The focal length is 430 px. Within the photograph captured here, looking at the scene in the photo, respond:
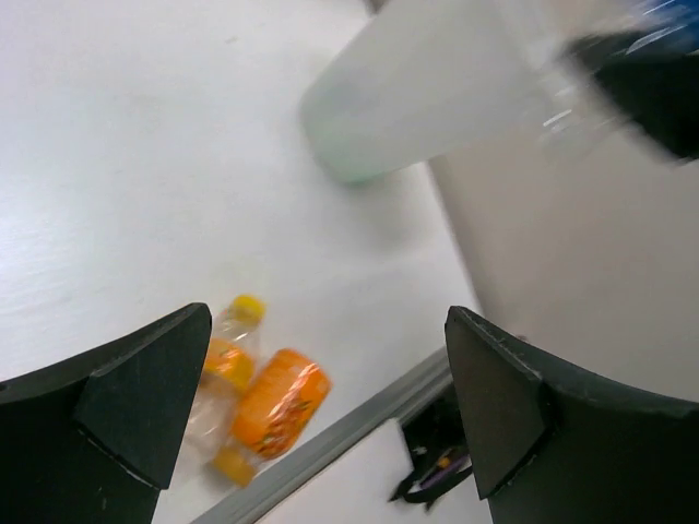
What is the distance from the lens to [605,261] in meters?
0.67

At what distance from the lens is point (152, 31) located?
44.4 cm

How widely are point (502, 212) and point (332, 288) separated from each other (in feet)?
1.28

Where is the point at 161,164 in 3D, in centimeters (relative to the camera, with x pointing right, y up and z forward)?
(-17.3, 9.8, 41.0)

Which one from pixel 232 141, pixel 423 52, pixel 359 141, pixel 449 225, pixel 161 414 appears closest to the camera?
pixel 161 414

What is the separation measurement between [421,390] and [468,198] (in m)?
0.37

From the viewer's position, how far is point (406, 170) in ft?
2.45

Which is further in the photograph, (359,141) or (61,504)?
(359,141)

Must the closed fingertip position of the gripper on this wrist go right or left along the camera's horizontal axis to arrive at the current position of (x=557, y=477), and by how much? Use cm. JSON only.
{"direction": "right", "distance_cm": 4.2}

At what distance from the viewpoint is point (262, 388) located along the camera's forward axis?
365 millimetres

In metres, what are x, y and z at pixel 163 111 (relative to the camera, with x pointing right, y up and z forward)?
(-0.179, 0.155, 0.428)

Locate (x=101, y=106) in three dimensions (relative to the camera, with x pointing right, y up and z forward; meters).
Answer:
(-0.216, 0.144, 0.382)

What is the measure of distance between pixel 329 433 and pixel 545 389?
42.6 cm

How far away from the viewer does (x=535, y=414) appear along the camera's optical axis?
0.08 meters

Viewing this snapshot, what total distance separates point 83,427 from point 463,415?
99 millimetres

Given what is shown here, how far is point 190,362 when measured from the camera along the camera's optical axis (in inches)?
5.21

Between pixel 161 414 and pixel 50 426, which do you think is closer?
pixel 50 426

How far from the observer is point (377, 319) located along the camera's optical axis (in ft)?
1.90

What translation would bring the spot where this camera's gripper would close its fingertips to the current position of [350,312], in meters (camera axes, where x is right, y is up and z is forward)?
(0.016, -0.042, 0.394)

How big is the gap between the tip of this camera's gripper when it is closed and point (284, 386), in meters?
0.24

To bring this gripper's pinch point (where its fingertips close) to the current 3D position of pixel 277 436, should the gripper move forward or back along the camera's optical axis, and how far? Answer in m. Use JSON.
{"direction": "forward", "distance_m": 0.207}

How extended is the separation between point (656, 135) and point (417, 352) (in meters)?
0.41

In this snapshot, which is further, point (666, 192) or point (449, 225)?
point (449, 225)

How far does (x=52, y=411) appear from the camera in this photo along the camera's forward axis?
0.231 ft

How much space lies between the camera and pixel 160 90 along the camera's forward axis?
431mm

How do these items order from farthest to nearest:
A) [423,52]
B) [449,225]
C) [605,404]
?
1. [449,225]
2. [423,52]
3. [605,404]

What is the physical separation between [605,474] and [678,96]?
31.0 cm
